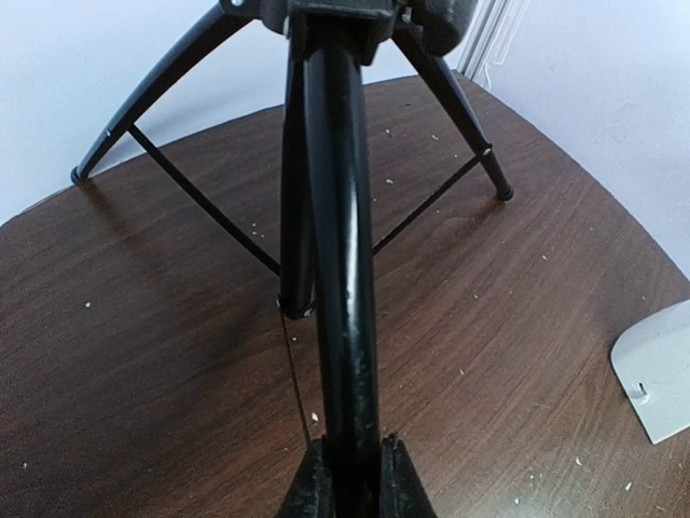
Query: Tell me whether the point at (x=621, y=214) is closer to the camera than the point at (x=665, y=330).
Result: No
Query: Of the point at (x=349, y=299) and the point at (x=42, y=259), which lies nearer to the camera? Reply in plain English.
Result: The nearer one is the point at (x=349, y=299).
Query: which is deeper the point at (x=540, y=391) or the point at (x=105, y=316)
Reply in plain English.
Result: The point at (x=540, y=391) lies farther out.
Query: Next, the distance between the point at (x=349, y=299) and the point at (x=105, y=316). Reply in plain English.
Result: Around 225 mm.
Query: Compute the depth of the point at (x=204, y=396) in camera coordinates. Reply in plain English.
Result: The depth is 202 mm.
